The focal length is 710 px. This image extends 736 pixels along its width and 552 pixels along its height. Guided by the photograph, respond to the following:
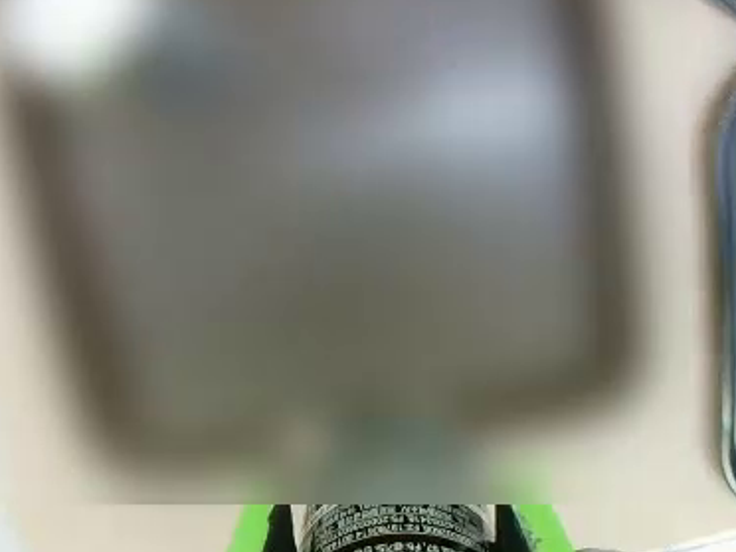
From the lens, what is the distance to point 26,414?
1.235 ft

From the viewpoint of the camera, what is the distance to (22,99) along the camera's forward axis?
0.329 meters

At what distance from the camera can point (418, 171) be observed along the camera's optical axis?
333 mm

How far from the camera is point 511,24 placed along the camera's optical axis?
0.314 m

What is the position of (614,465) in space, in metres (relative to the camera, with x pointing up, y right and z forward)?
(-0.104, 0.137, 0.371)

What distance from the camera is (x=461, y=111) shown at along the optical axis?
1.067ft

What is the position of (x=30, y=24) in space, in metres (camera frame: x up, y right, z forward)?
(0.130, -0.170, 0.321)

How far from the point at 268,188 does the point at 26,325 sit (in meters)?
0.157

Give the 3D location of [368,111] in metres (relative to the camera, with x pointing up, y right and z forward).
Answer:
(0.077, 0.000, 0.327)

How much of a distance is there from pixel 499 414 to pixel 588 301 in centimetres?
7.4

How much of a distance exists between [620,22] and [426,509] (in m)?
0.272

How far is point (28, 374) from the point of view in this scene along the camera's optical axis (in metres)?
0.369

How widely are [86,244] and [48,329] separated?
0.179 feet

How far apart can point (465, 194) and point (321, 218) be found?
7.0 cm

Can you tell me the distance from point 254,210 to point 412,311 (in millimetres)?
92

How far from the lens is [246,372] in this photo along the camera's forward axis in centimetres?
36.2

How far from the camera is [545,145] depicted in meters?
0.328

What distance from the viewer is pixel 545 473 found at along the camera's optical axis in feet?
1.224
